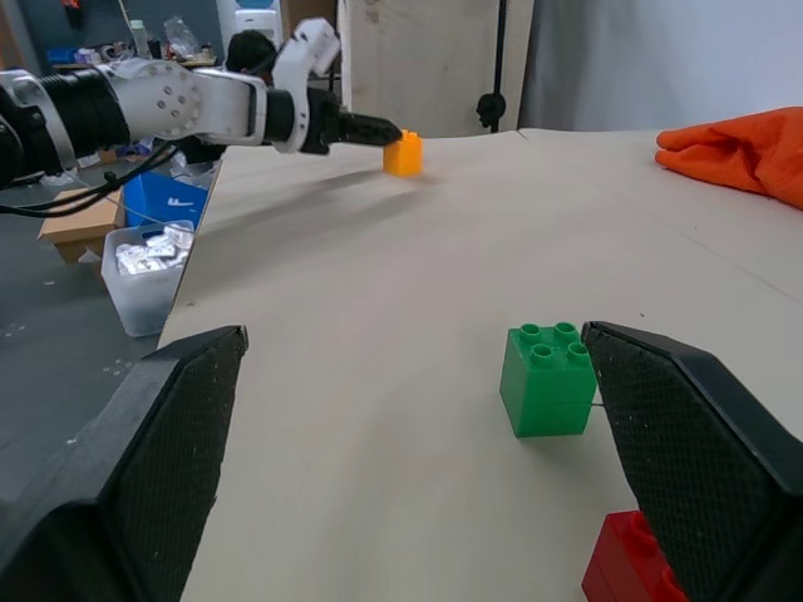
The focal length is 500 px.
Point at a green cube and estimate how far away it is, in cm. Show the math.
Pixel: (547, 388)
Edge pixels: (545, 328), (549, 435)
Apparent span = √((549 − 545)² + (435 − 328)²) = 107 px
Actual span ≈ 4.7 cm
Distance from the camera = focal length × actual span / apparent span = 500 × 4.7 / 107 = 22.0 cm
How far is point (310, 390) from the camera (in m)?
0.243
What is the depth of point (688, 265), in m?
0.360
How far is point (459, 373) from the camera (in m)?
0.255
